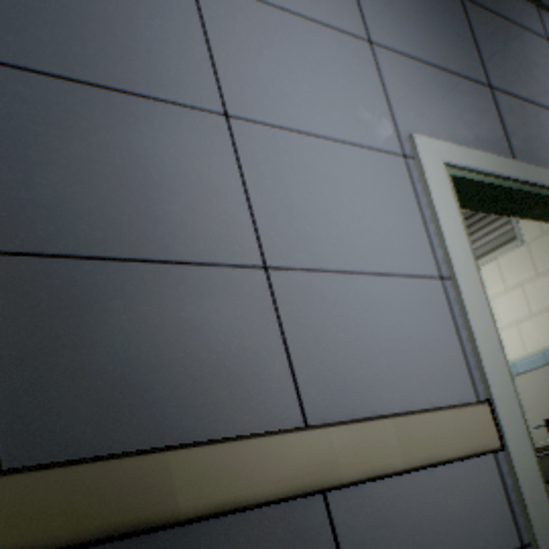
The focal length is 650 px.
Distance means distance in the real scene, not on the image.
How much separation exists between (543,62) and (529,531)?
2.65 meters

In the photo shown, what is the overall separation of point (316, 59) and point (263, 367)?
1234 mm

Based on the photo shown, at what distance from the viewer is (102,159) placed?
5.62 feet

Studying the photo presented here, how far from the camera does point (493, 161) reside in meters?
2.94

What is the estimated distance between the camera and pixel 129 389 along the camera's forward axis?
4.80 feet

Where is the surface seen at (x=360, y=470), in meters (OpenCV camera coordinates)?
(0.24, 0.54, 1.71)

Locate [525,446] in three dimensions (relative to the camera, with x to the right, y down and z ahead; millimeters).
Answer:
(894, 621, 2253)

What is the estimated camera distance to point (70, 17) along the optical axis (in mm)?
1855

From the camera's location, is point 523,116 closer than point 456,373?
No

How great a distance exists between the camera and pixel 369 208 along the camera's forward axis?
231cm

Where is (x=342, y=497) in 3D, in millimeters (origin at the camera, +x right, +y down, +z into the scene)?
(187, 614, 1697)

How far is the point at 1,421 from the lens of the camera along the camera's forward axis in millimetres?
1260

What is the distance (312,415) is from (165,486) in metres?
0.54

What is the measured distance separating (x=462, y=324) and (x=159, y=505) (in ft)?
4.70

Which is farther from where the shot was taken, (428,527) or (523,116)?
(523,116)

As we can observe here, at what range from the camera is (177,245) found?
174 centimetres

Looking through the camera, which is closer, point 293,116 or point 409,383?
point 409,383

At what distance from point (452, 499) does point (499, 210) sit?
5.46 ft

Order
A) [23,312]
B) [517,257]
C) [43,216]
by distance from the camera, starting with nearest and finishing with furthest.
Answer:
[23,312] < [43,216] < [517,257]

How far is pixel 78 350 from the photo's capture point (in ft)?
4.70

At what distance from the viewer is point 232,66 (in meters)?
2.18

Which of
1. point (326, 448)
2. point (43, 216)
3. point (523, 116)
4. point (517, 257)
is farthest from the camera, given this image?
point (517, 257)

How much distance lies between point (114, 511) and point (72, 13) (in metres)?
1.31
